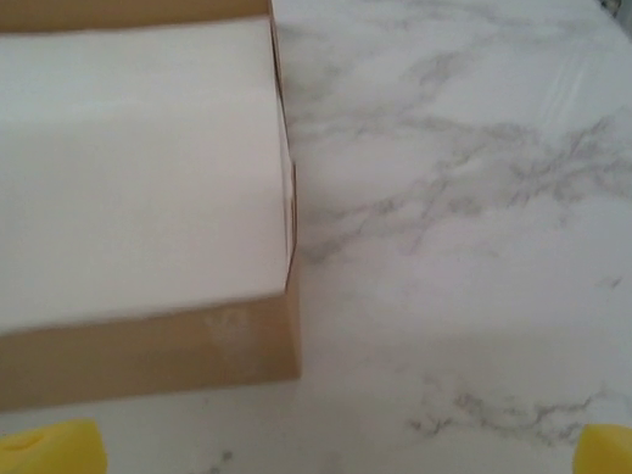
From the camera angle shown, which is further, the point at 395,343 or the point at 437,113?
the point at 437,113

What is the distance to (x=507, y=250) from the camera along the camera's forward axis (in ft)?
0.696

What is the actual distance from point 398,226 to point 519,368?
0.269 ft

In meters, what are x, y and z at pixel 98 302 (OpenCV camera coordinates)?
(-0.066, 0.020, 0.147)

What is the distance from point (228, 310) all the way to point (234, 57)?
0.516 ft

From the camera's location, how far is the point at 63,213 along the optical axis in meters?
0.171

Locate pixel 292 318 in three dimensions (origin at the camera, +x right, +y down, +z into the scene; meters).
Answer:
(-0.008, 0.027, 0.157)

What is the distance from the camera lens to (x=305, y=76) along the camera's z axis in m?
0.305

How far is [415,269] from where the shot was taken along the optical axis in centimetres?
20.7

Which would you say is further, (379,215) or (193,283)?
(379,215)

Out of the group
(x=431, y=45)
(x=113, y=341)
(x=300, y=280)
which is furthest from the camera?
(x=431, y=45)

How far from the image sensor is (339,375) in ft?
0.584

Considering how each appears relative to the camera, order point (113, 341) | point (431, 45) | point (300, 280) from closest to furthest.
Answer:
point (113, 341), point (300, 280), point (431, 45)

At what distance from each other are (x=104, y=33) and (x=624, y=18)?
0.382 metres

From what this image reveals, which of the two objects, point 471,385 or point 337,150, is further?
point 337,150

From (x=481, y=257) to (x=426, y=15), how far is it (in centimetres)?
21.9

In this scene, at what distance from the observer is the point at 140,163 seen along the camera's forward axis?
0.190 m

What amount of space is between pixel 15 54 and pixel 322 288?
0.200 metres

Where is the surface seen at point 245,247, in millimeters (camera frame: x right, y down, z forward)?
(-24, 4, 164)

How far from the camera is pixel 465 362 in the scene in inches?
7.05

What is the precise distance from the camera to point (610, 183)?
0.774ft

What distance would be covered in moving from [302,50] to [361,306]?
200mm

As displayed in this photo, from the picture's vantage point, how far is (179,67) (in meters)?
0.244
